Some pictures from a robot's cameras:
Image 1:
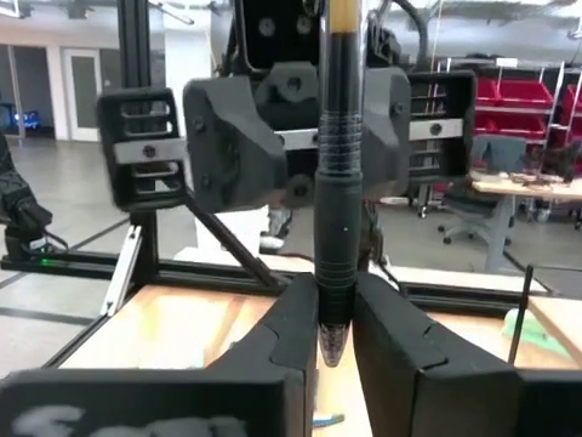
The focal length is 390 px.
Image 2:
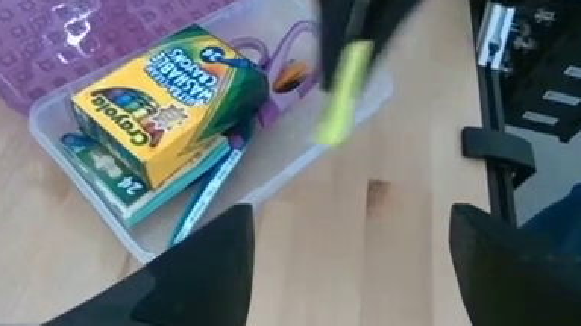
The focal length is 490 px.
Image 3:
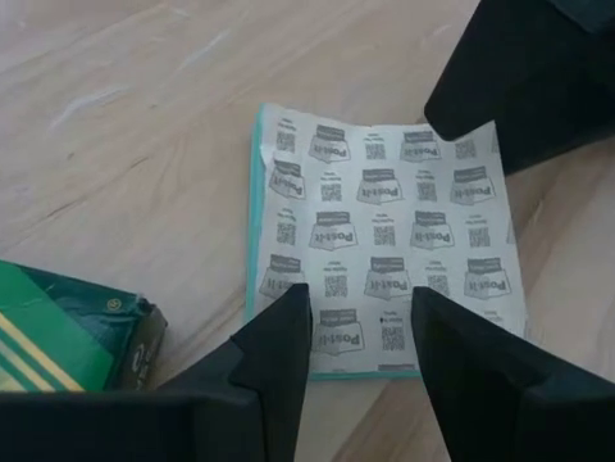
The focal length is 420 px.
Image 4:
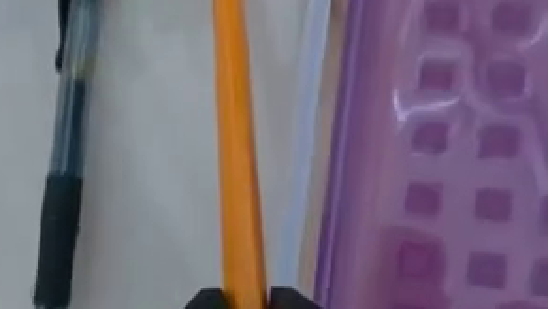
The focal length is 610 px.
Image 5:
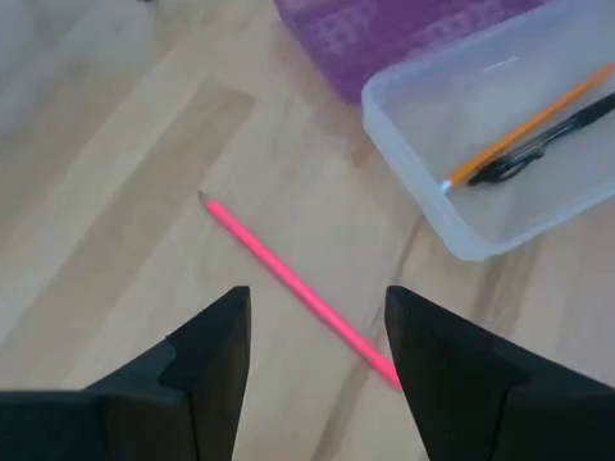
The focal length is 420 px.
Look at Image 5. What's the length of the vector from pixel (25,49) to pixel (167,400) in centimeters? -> 40.1 cm.
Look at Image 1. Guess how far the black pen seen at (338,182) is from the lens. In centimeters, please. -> 8.4 cm.
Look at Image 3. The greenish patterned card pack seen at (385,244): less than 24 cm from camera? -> Yes.
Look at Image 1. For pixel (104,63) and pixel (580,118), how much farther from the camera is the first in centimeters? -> 82.4 cm.
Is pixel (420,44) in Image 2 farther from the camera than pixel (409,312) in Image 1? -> Yes.
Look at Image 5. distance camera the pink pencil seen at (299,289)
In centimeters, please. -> 24.3 cm.
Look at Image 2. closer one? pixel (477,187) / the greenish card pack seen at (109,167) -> The greenish card pack seen at (109,167).
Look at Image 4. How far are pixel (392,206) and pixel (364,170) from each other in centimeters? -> 1.2 cm.
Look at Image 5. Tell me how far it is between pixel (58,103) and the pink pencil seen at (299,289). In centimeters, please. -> 23.9 cm.
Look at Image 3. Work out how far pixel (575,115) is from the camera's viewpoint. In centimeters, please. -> 10.7 cm.
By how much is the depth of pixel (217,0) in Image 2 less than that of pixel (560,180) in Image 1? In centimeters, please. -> 203.0 cm.
